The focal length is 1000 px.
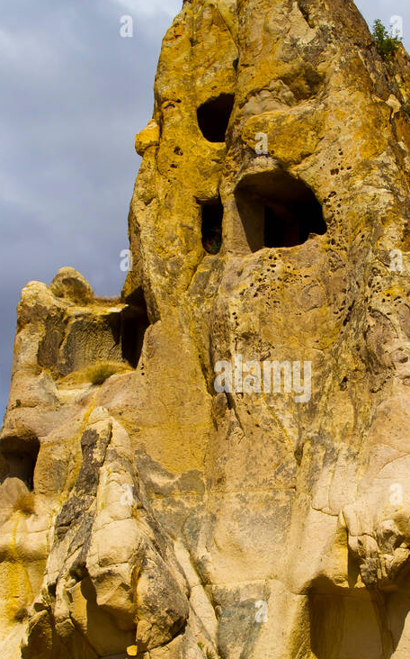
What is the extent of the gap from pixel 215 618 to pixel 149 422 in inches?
143

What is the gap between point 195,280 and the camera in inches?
603

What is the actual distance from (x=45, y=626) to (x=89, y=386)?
18.6 ft

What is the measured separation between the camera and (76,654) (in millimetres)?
11180

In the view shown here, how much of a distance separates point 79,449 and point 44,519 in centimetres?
114

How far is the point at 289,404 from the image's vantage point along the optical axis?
42.2 feet

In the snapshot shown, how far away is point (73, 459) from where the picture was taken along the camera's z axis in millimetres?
14530

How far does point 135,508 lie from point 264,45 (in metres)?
7.72

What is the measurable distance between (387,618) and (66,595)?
3533mm

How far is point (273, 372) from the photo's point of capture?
13145 mm

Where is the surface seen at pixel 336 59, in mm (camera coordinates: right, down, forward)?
(1926, -3904, 14815)

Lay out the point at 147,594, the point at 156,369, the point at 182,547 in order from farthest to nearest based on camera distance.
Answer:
the point at 156,369 > the point at 182,547 > the point at 147,594

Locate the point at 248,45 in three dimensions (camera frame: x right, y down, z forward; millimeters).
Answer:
(683, -4340, 15744)

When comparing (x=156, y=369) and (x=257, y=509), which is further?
(x=156, y=369)

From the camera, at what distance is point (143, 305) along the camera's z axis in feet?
56.2

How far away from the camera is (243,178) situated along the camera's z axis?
14.7 metres

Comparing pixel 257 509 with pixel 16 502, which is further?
pixel 16 502

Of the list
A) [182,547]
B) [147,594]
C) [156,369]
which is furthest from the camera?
[156,369]

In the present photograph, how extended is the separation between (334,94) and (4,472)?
786 cm

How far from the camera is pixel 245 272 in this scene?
46.1ft

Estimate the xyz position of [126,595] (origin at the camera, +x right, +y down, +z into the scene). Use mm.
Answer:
(-839, 2812, 10408)

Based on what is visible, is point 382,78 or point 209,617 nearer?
point 209,617

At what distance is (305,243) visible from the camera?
13976 mm
